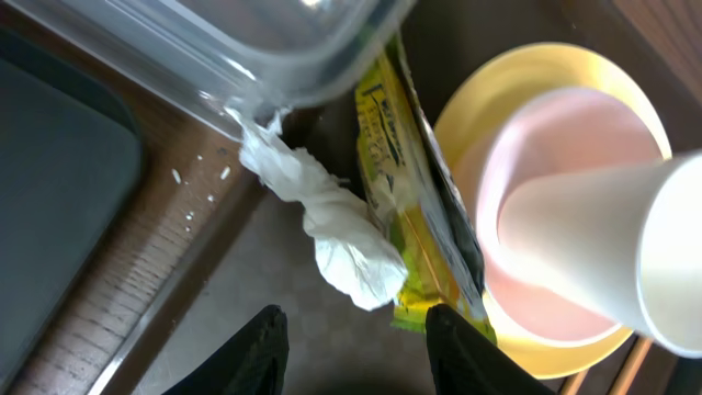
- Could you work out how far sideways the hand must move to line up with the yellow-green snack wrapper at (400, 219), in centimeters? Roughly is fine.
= right by 2
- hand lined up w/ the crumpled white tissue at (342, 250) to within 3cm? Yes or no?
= Yes.
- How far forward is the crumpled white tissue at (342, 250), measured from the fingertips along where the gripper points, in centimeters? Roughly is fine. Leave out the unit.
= 6
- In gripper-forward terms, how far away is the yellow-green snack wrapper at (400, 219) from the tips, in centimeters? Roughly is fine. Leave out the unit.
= 6
